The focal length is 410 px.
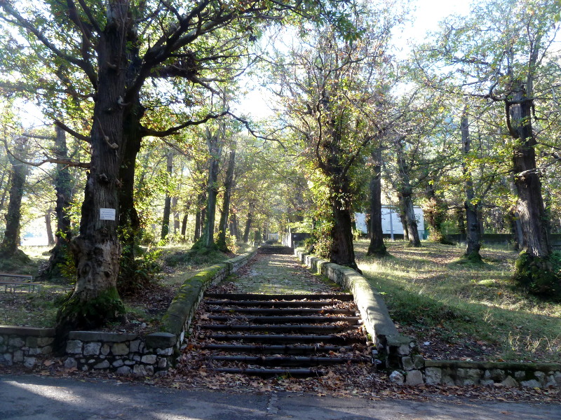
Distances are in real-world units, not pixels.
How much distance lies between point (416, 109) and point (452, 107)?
1.48 meters

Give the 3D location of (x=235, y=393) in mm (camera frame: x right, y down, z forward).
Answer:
(-624, 2569, 5695)

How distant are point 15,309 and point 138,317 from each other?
243cm

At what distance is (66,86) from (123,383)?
23.3 feet

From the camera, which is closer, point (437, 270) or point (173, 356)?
point (173, 356)

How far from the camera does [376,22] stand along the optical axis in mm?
12797

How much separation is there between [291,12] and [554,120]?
8573mm

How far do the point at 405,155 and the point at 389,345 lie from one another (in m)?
16.5

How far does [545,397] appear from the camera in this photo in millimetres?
6016

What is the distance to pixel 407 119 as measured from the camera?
45.5 ft

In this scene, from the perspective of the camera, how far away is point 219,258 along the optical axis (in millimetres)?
19047

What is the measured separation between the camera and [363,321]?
27.4 feet

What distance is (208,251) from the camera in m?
20.1

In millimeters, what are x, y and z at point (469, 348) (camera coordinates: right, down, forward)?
(3472, 2545, 7469)

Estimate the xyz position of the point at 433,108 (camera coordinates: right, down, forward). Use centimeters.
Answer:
(500, -332, 1333)

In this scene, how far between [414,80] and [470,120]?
164 inches

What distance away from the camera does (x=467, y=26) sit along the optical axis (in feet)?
41.4

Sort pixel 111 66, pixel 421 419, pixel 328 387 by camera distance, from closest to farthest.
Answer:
pixel 421 419 < pixel 328 387 < pixel 111 66

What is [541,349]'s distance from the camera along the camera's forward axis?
7617 millimetres

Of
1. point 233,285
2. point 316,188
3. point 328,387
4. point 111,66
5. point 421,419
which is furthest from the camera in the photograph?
point 316,188

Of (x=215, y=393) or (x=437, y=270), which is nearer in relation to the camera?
(x=215, y=393)

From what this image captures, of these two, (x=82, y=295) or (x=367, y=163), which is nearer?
(x=82, y=295)

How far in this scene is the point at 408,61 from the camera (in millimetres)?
13305
